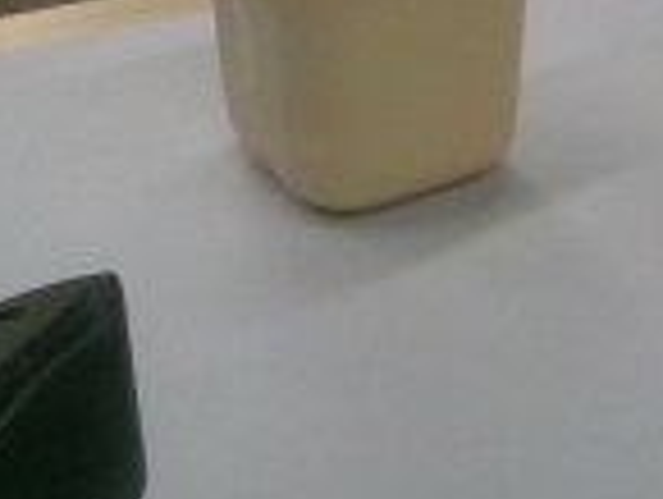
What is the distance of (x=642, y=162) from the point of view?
13.62 inches

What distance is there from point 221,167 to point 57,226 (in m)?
0.058

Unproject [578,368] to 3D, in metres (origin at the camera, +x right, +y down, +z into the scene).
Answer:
(0.066, 0.032, 0.257)

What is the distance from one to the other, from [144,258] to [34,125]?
104mm

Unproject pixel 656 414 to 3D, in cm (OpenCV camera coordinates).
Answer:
(8.2, 4.2, 24.1)

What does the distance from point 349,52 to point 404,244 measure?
6.3cm

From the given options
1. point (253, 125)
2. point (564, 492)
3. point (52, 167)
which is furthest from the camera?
point (52, 167)

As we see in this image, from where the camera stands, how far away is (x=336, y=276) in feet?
0.984

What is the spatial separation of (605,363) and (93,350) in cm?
19.6

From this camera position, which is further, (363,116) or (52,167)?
(52,167)

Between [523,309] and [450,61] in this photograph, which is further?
[450,61]

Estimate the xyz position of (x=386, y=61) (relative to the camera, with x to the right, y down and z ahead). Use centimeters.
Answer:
(1.7, -5.5, 29.0)

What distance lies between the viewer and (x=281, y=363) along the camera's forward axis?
0.882 ft

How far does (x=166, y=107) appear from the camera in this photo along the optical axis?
39.7 cm

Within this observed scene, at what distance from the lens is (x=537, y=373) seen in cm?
25.8

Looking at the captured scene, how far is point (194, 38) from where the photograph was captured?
45.3 cm

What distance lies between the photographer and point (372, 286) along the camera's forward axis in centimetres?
29.4

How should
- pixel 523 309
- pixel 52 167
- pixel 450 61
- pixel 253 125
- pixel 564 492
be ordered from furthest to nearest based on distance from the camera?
pixel 52 167 → pixel 253 125 → pixel 450 61 → pixel 523 309 → pixel 564 492

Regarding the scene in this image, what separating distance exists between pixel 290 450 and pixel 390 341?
0.046 m

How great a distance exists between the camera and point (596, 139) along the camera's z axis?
14.27 inches

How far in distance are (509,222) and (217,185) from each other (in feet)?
0.329

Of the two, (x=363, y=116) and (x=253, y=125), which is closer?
(x=363, y=116)

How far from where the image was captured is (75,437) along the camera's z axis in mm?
85
